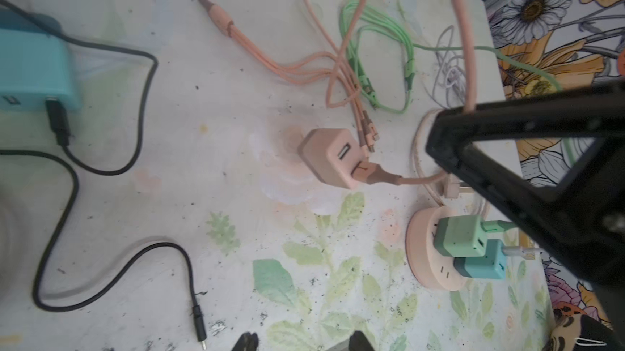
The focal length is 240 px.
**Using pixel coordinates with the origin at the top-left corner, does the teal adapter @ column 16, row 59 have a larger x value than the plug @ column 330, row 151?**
no

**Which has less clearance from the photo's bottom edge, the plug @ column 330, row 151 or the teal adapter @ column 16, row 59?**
the plug

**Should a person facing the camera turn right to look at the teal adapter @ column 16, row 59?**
yes

